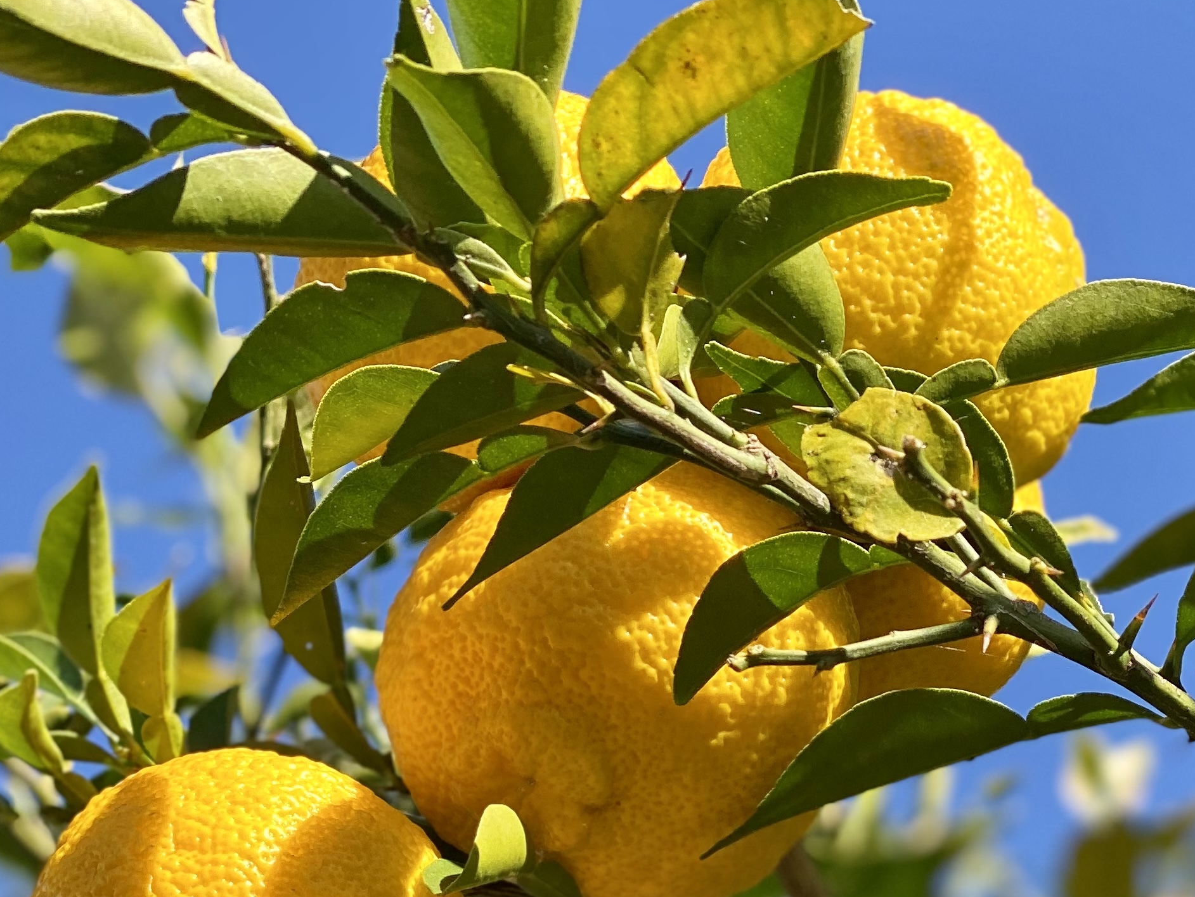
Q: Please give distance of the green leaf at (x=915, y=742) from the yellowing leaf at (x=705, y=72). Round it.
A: 11 centimeters
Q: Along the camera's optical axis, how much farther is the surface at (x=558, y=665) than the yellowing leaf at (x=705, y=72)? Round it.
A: 6 centimeters
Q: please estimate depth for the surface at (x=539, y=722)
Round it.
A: 48 centimeters
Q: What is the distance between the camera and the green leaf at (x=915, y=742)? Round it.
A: 47 centimeters
